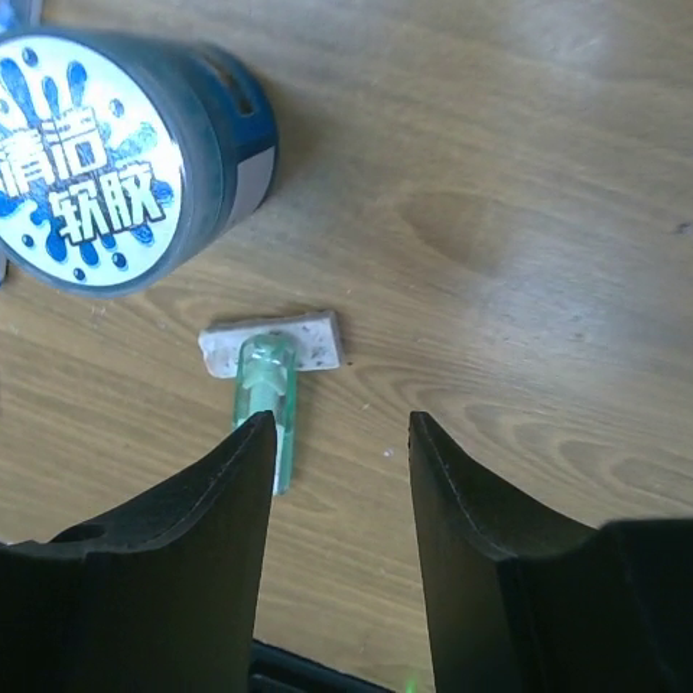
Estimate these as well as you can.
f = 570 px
how far in front of the tool tip is the grey round tin near (100, 152), along the approach
Report lengths in mm. A rough figure will do. 41 mm.
How far does the little green clip near (269, 387) sit to either side of the jaws (mm)? A rough figure will do. About 29 mm to the left.
Tell me the sideways distance I'd have to cover to line up with the grey round tin near (100, 152). Report lengths in mm. A rough figure will do. From here, 56 mm to the left.
What is the depth gap between the gripper fingertips and the little green clip near (269, 387), along the approach direction only (mm)? A rough figure will do. Close to 46 mm.
